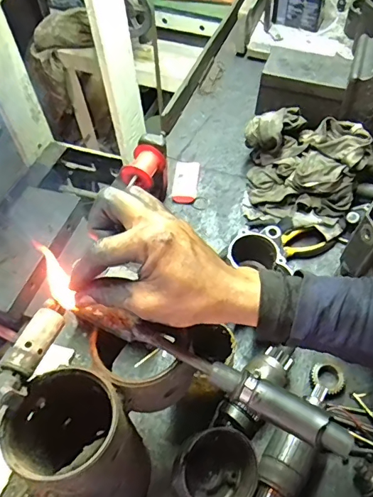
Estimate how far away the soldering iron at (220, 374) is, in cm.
36.3
